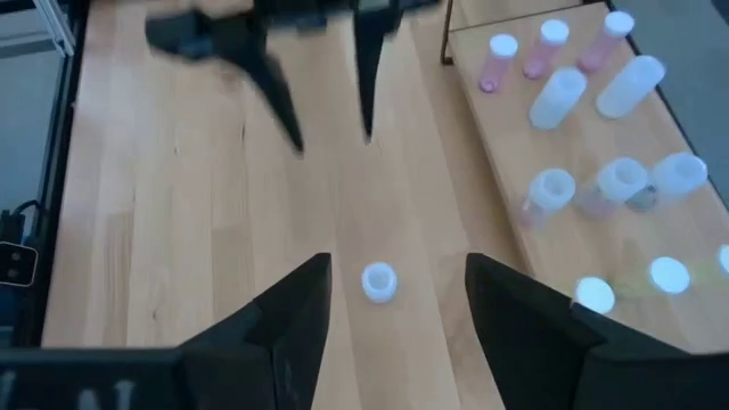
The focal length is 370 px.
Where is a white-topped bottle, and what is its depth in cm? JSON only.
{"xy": [641, 74], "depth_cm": 34.0}
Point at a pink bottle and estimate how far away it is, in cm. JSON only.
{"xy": [502, 44], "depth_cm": 35.9}
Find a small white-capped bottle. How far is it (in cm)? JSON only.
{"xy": [621, 180], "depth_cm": 31.2}
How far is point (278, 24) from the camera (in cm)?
22.5
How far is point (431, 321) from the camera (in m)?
0.375
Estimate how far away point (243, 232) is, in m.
0.424
